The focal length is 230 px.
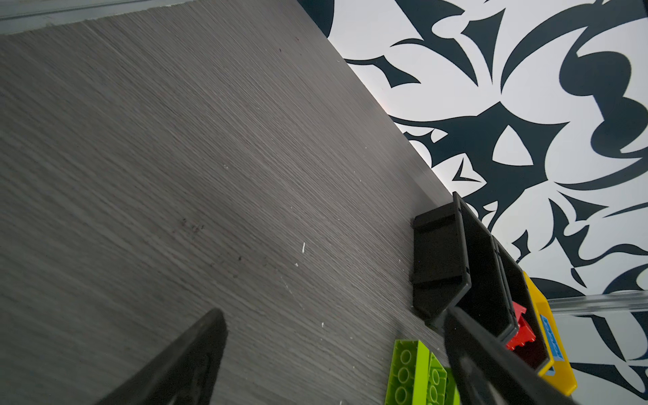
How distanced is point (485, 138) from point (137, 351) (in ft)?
2.132

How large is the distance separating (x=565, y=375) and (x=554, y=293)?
55.8cm

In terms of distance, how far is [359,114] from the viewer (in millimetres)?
417

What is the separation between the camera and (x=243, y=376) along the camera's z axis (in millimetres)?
154

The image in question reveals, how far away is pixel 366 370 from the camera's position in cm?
21.9

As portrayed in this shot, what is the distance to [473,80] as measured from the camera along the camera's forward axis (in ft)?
1.519

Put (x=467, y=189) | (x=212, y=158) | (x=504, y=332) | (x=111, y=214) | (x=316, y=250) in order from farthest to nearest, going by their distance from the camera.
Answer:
(x=467, y=189)
(x=504, y=332)
(x=316, y=250)
(x=212, y=158)
(x=111, y=214)

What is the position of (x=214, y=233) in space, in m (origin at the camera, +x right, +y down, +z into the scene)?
(-0.090, 0.028, 0.177)

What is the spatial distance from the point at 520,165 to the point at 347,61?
471 millimetres

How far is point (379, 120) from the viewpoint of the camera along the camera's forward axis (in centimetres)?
46.4

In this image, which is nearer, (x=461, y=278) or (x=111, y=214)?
(x=111, y=214)

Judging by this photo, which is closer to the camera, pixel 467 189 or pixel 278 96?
pixel 278 96

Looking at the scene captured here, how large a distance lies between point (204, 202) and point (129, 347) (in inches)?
3.65

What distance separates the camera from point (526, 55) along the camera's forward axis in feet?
1.370

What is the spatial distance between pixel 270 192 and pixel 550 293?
3.499 feet

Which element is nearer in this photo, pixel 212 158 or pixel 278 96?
pixel 212 158

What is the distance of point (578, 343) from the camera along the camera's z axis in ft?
2.389

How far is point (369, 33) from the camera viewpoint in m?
0.460

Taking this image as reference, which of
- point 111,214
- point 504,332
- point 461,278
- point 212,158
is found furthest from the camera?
point 504,332

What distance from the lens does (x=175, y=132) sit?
18.7cm

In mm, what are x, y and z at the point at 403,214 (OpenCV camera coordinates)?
(124, 31, 384)

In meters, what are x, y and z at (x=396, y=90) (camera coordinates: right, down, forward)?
(0.150, -0.220, 0.514)

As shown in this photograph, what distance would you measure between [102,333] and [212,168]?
4.72 inches

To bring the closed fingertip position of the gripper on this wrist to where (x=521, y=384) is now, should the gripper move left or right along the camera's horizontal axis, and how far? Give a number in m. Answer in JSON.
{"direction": "right", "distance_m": 0.049}

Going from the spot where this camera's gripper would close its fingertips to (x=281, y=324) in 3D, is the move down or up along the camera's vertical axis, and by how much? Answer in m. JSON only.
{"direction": "down", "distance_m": 0.048}

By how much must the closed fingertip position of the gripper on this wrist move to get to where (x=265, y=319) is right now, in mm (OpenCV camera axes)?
(-51, 41, 81)

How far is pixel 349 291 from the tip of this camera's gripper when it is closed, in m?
0.157
